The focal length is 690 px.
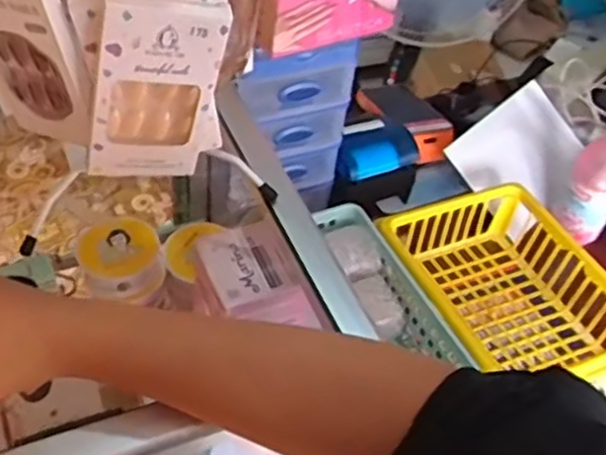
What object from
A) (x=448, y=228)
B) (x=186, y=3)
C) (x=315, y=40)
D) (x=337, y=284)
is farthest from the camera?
(x=448, y=228)

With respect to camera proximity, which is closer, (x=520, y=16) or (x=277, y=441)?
(x=277, y=441)

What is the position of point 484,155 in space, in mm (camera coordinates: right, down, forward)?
(224, -89, 892)

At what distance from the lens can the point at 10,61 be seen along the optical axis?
41.7cm

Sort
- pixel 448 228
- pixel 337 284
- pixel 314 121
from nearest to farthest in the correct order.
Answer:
pixel 337 284 < pixel 314 121 < pixel 448 228

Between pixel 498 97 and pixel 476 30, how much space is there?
1.26 m

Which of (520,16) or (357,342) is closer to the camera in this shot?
(357,342)

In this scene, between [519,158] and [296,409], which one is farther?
[519,158]

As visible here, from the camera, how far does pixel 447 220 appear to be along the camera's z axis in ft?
2.74

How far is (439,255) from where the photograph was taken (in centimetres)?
86.4

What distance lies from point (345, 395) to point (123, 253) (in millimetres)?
355

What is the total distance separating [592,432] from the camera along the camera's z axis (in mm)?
366

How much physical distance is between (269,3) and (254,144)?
0.448ft

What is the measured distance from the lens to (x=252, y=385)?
402 millimetres

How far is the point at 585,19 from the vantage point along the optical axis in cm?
245.6

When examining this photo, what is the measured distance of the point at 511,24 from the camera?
2.43 m

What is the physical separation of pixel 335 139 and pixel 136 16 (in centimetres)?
46.6

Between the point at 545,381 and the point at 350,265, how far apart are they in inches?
14.49

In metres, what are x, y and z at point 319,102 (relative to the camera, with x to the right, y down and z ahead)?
(0.017, -0.134, 0.754)

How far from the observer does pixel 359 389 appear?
39.9 centimetres

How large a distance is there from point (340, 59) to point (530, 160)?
0.34 metres

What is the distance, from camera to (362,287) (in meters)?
0.75

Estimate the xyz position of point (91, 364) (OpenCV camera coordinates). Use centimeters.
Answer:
(-12.5, 8.1, 39.9)
